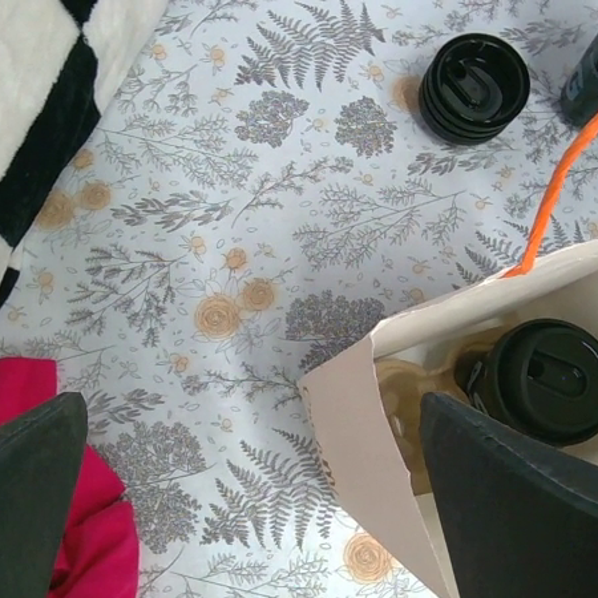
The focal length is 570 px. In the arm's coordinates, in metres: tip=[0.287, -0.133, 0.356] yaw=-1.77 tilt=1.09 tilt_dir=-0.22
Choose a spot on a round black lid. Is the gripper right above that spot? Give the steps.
Round black lid: at (557, 375)
Spot straight below the gripper: (245, 434)
Gap right in the picture ≈ 0.208 m
Gap up in the picture ≈ 0.036 m
Picture right, in the arm's axes = (cos(yaw), sin(yaw)) = (cos(-1.77), sin(-1.77)) = (-0.198, -0.980)
Picture up, in the arm's axes = (-sin(yaw), cos(yaw)) = (0.980, -0.198)
Move = gap right × picture right + gap up × picture up = 0.208 × (-0.198, -0.980) + 0.036 × (0.980, -0.198) = (-0.006, -0.211) m
New position = tip + move = (0.287, -0.133) + (-0.006, -0.211) = (0.281, -0.344) m
Length of the move = √((-0.006)² + (-0.211)²) = 0.211 m
Lined up (within 0.02 m)? 0.211 ≥ 0.02, so no
